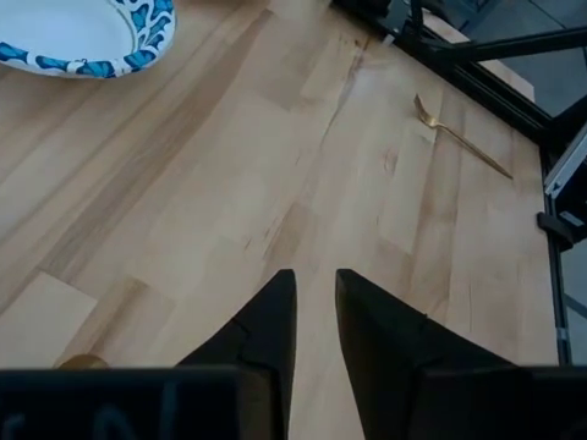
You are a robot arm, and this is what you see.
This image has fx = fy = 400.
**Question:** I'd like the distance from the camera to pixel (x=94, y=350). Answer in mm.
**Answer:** The z-distance from the camera to pixel (x=94, y=350) is 246 millimeters.

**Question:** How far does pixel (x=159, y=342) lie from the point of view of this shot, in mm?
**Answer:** Pixel (x=159, y=342) sits 265 millimeters from the camera.

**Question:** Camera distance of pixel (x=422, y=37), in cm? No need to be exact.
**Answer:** Relative to the camera, pixel (x=422, y=37) sits at a depth of 62 centimeters.

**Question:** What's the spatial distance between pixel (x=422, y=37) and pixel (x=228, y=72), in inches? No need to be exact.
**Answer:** Straight-line distance, pixel (x=422, y=37) to pixel (x=228, y=72): 14 inches.

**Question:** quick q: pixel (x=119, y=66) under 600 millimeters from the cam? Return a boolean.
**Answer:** true

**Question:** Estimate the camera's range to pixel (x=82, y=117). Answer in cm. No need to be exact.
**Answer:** Relative to the camera, pixel (x=82, y=117) sits at a depth of 32 centimeters.

